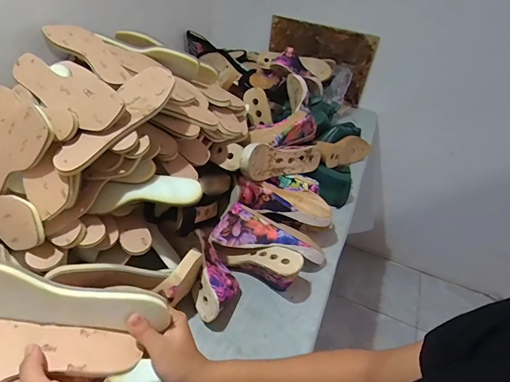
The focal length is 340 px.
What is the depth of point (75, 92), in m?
0.546
